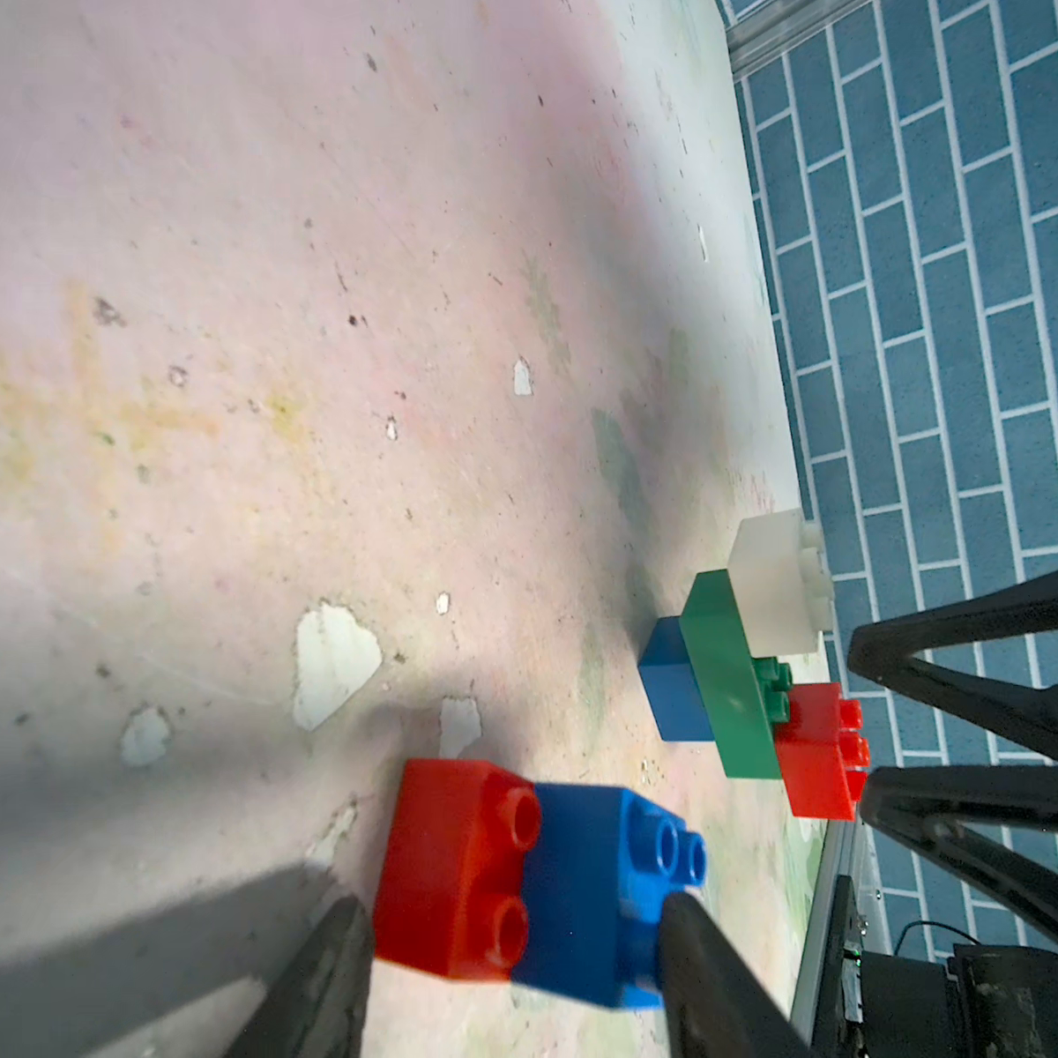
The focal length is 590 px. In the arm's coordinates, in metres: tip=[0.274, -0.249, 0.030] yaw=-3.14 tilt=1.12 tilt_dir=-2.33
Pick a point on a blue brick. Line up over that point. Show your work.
Blue brick: pixel (590, 889)
Spot straight below the gripper: (512, 903)
Offset right in the image ≈ 0.004 m
Offset up in the image ≈ 0.003 m
Image right, in the arm's axes = (cos(yaw), sin(yaw)) = (cos(-3.14), sin(-3.14)) = (-1.000, -0.002)
Image up, in the arm's axes = (-sin(yaw), cos(yaw)) = (0.002, -1.000)
Move = offset right * image right + offset up * image up = 0.004 * (-1.000, -0.002) + 0.003 * (0.002, -1.000) = (-0.004, -0.003) m
New position = tip + move = (0.274, -0.249) + (-0.004, -0.003) = (0.270, -0.252) m
Length of the move = sqrt((-0.004)^2 + (-0.003)^2) = 0.005 m
Lined up before the move (within 0.02 m)? 0.005 < 0.02, so yes
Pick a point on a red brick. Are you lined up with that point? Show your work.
Red brick: pixel (461, 871)
Spot straight below the gripper: (512, 903)
Offset right in the image ≈ -0.010 m
Offset up in the image ≈ 0.006 m
Image right, in the arm's axes = (cos(yaw), sin(yaw)) = (cos(-3.14), sin(-3.14)) = (-1.000, -0.002)
Image up, in the arm's axes = (-sin(yaw), cos(yaw)) = (0.002, -1.000)
Move = offset right * image right + offset up * image up = -0.010 * (-1.000, -0.002) + 0.006 * (0.002, -1.000) = (0.010, -0.006) m
New position = tip + move = (0.274, -0.249) + (0.010, -0.006) = (0.284, -0.255) m
Length of the move = sqrt(0.010^2 + (-0.006)^2) = 0.012 m
Lined up (within 0.02 m)? 0.012 < 0.02, so yes
